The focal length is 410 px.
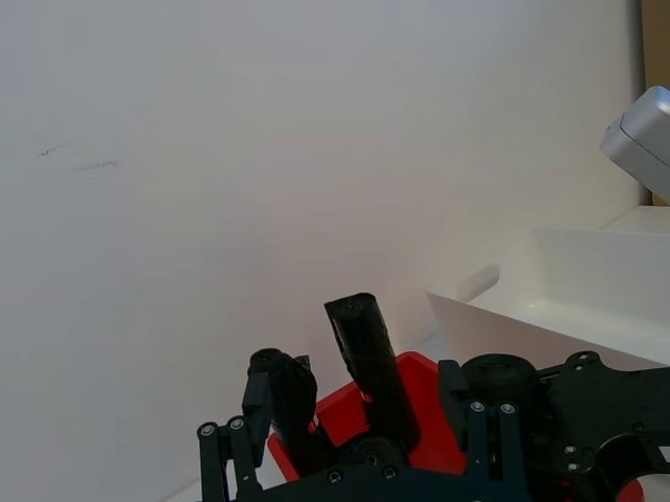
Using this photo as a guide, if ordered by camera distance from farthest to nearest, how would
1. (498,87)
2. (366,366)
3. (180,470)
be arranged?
(498,87), (180,470), (366,366)

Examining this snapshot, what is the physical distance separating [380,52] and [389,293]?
30.6 centimetres

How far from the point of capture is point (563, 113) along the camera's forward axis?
671mm

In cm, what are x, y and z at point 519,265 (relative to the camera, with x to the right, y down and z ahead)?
(24.9, 2.8, 56.0)

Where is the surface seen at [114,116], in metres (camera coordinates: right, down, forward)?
(-0.210, -0.121, 0.386)

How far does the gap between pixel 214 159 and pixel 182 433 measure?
298 millimetres

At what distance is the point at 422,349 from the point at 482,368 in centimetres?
34.4

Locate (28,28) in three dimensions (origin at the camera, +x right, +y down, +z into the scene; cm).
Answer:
(-26.3, -18.4, 34.9)

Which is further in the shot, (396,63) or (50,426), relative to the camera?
(396,63)

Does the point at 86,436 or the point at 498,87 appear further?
the point at 498,87

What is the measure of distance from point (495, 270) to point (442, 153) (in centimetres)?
17.5

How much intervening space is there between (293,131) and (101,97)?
0.192 m

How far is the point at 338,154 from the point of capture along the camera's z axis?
0.496m

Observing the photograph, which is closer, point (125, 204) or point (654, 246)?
point (125, 204)

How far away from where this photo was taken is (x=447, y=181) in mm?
578

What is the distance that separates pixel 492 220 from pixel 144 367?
508mm

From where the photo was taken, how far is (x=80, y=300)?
1.272ft

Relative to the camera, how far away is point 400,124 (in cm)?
53.1

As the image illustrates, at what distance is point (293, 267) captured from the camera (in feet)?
1.593

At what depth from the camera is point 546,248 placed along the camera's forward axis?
0.539 m

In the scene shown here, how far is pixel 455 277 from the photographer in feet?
1.709

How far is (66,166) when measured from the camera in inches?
14.66

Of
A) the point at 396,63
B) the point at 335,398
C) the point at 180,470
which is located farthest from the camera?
the point at 396,63
